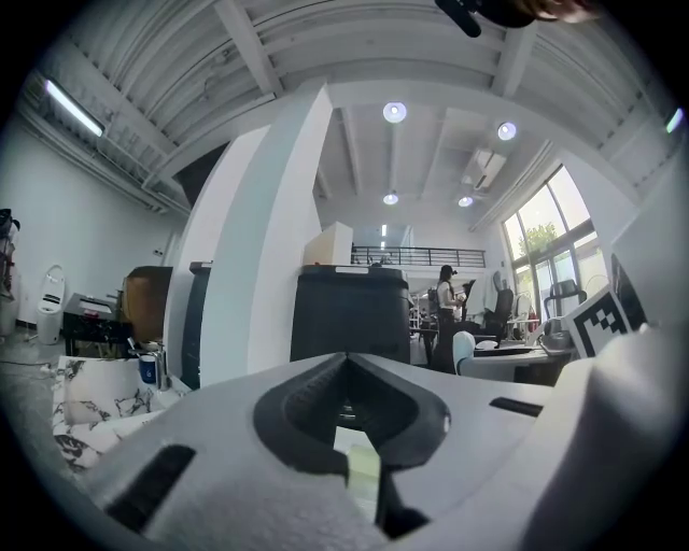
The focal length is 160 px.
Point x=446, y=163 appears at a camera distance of 4.717 metres.
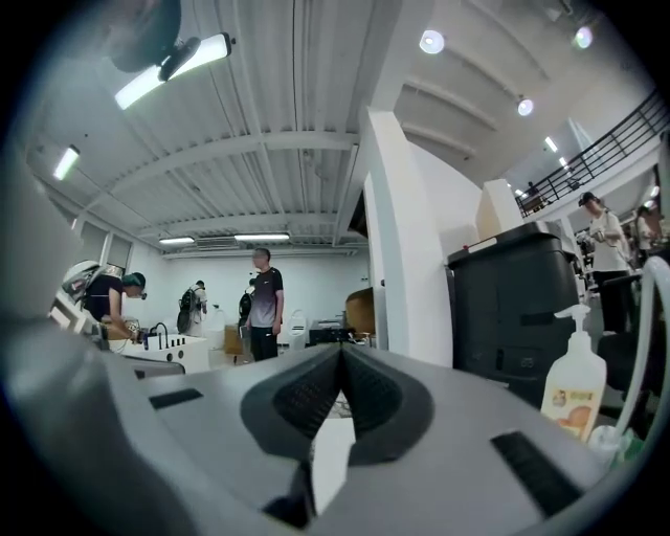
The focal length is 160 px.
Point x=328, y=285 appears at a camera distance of 4.138 metres.
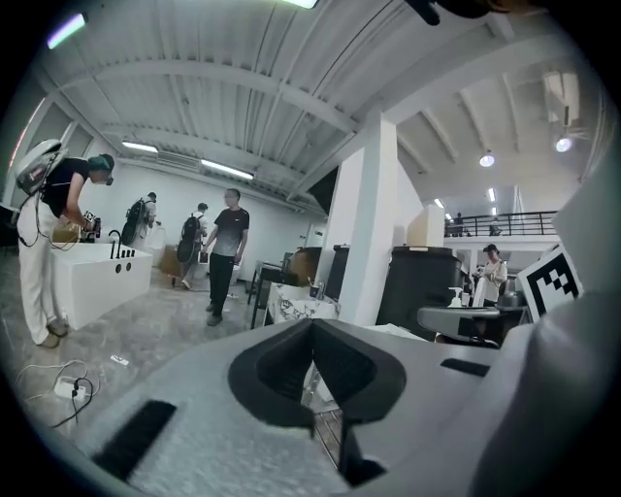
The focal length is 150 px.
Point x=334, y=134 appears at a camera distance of 1.840 metres.
